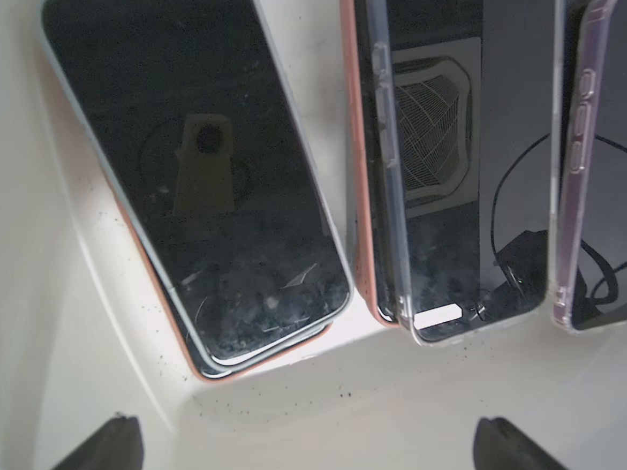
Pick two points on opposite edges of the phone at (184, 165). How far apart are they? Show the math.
True size: about 7.1 cm
Edges: (115, 192), (297, 122)
Size in pixels = sqrt((297 - 115)^2 + (192 - 122)^2) = 195 px
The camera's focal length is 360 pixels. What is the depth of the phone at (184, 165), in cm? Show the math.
Distance from the camera = focal length * true size / size in pixels = 360 * 7.1 / 195 = 13.1 cm
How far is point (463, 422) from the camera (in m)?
0.18
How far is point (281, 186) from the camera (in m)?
0.14
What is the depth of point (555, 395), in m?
0.18
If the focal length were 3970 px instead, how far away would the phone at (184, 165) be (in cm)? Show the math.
Distance from the camera = focal length * true size / size in pixels = 3970 * 7.1 / 195 = 144.5 cm
